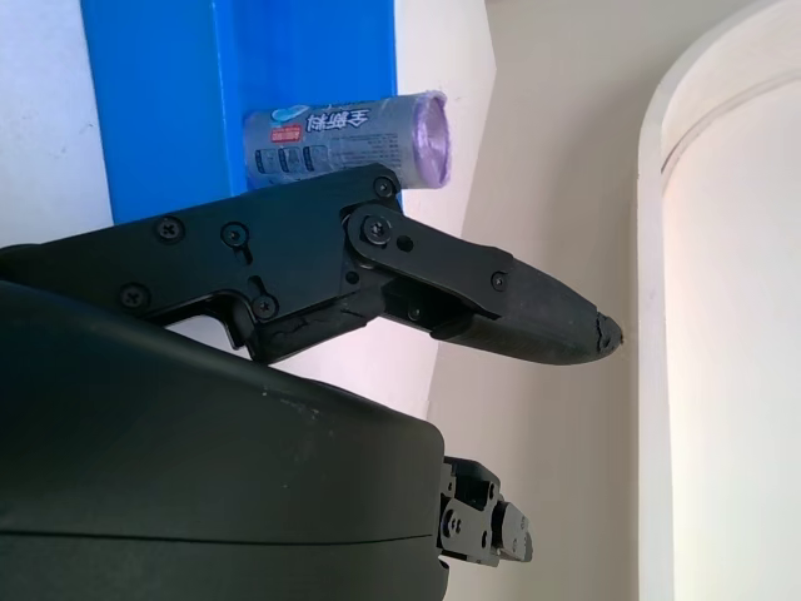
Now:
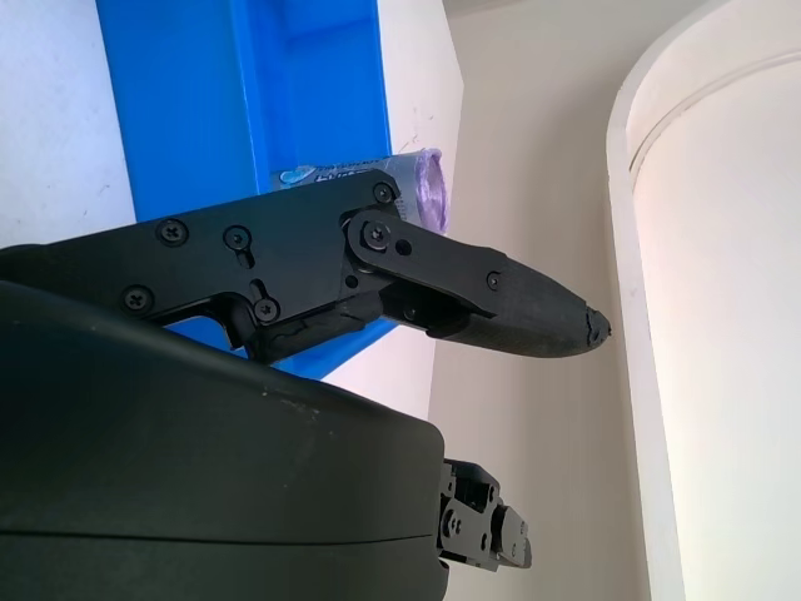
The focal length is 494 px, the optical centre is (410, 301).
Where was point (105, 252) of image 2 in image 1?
on the gripper
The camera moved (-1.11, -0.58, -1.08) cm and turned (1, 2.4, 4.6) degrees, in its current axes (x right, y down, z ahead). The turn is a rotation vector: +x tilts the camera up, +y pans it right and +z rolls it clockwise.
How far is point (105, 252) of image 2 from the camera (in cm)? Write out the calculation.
Match in image 1: it moves with the camera, so can't triangulate
Estimated depth: about 6.8 cm
